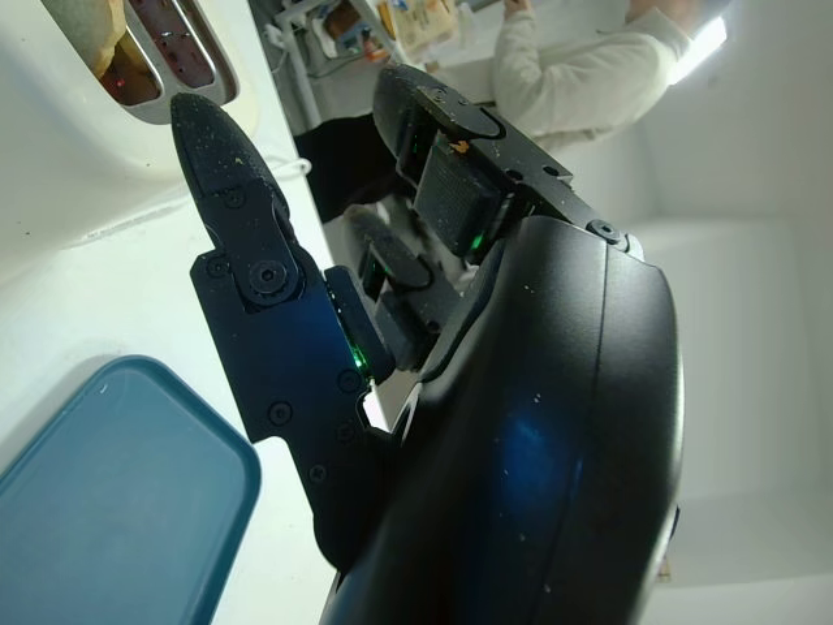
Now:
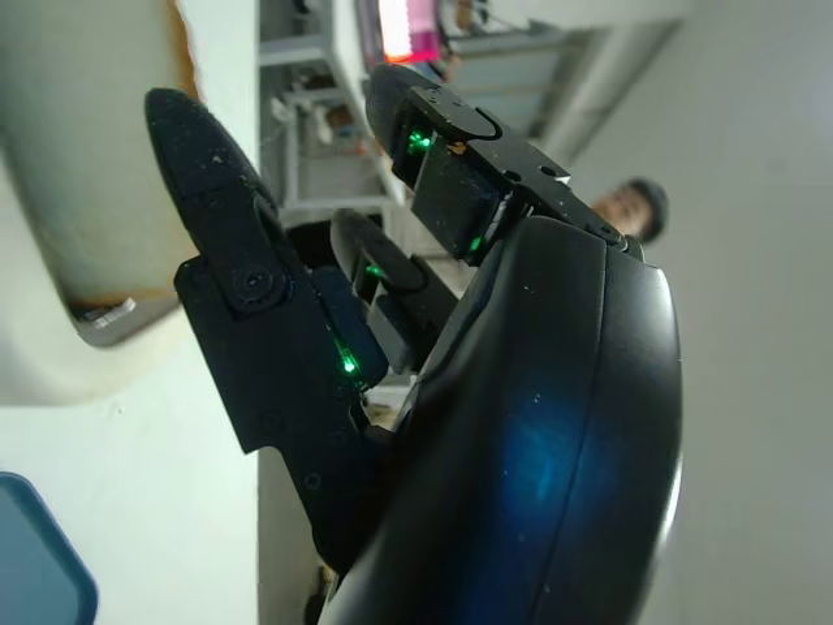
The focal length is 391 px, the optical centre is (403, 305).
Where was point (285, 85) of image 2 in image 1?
[276, 7]
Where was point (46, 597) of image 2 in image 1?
[213, 463]
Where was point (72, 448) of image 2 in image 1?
[193, 339]
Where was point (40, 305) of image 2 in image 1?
[71, 62]
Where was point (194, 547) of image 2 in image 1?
hidden
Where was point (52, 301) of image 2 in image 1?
[81, 61]
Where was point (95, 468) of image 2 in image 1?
hidden
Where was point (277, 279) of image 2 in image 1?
on the gripper
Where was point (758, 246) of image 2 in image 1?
out of view
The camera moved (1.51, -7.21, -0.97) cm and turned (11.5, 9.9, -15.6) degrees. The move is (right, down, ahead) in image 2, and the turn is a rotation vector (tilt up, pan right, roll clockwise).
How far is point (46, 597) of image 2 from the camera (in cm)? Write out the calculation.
In image 1: (213, 463)
Lens distortion: too large to triangulate
Depth by eye ~ 25.1 cm
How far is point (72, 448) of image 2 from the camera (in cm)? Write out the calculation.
In image 1: (193, 339)
Lens distortion: small
With the camera's turn undone = (193, 339) rotated by (-11.5, -9.9, 15.6) degrees = (76, 351)
Shift in y = 351 - 448 = -97 px
Pixels from centre = 351 - 305 = 46 px
Depth = (focal length * move down - pixels from centre * move ahead) / shift = (391 * (-7.21) - 46 * (-0.97)) / (-97) = (-2819.11 - (-44.62)) / (-97) = -2774.49 / (-97) = 28.6 cm
